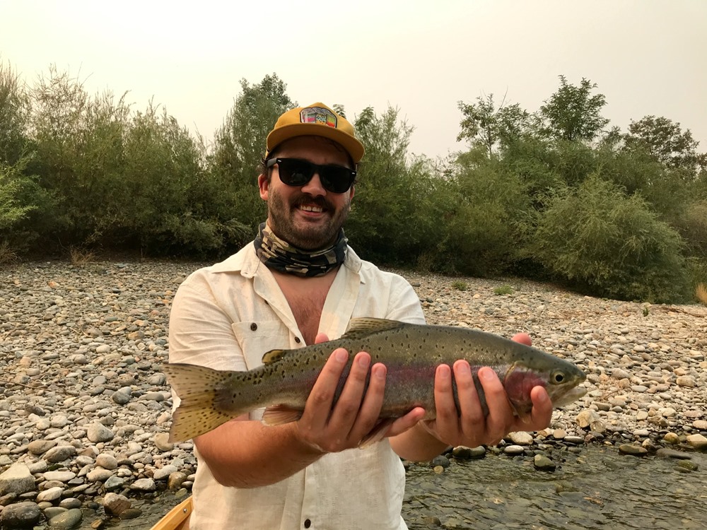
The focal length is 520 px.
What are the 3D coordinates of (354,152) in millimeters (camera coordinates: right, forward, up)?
(6, 3129, 677)

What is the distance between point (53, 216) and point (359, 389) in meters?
18.7

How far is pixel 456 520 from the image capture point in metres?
5.45

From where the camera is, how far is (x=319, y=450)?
7.11ft

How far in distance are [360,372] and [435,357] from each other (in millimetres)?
384

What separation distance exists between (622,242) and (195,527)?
25494mm

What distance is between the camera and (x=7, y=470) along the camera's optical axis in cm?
527

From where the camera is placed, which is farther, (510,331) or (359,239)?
(359,239)

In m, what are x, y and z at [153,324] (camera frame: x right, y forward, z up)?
(-4.29, 11.08, -1.28)

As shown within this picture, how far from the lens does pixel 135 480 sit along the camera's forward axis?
5.49 metres

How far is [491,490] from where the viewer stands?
6043 mm

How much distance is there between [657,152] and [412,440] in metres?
55.5

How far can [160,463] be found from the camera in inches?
229

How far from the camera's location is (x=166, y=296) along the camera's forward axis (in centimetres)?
1377

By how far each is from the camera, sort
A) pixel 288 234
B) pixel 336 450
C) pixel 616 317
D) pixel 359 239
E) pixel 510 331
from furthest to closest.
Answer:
pixel 359 239, pixel 616 317, pixel 510 331, pixel 288 234, pixel 336 450

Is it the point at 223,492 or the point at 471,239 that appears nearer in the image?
the point at 223,492

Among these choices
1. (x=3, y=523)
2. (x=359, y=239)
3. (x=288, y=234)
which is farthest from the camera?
(x=359, y=239)

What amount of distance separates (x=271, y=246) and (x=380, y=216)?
21712 millimetres

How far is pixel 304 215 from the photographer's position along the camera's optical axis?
10.1 feet

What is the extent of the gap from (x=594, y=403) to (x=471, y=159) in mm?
26783

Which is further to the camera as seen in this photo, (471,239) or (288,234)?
(471,239)

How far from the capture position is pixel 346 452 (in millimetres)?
2551

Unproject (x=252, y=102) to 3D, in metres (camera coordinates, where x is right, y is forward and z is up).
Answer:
(-4.68, 24.08, 7.58)
